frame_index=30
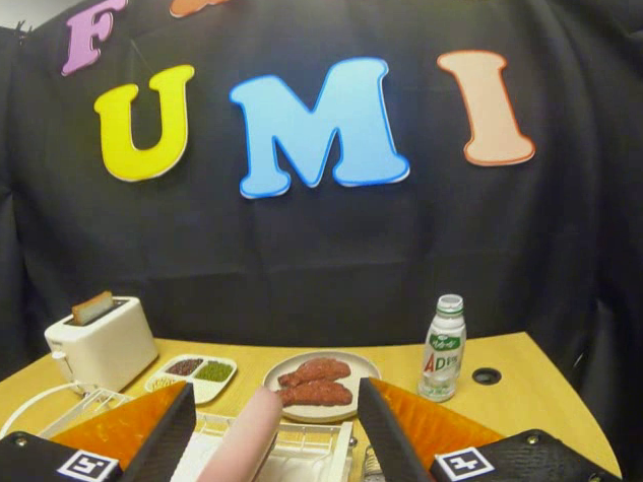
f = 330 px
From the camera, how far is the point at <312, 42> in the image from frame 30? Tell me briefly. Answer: Around 63.5 cm.
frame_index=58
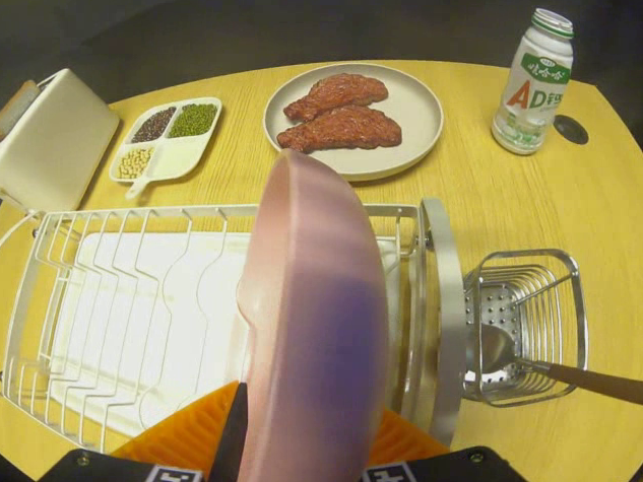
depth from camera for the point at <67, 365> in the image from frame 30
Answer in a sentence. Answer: That's 41.9 cm.
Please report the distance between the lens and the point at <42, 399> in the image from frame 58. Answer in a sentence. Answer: The point at <42, 399> in the image from frame 58 sits about 25.7 cm away.
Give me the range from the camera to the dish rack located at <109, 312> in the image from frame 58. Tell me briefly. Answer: Depth: 29.8 cm.
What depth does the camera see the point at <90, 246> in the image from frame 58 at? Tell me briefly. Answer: Approximately 34.2 cm.
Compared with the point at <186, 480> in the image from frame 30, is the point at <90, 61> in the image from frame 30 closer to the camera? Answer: No.
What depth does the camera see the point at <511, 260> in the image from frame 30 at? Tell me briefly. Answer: Approximately 63.1 cm.
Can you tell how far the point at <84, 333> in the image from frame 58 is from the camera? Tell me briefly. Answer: About 29.4 cm from the camera.
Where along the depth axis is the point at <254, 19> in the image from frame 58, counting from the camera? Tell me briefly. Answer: Looks like 38.6 cm.
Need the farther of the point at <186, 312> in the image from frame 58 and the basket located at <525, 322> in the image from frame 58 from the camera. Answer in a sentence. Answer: The point at <186, 312> in the image from frame 58 is the more distant one.
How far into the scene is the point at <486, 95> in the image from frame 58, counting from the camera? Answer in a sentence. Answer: I'd say 35.2 cm.
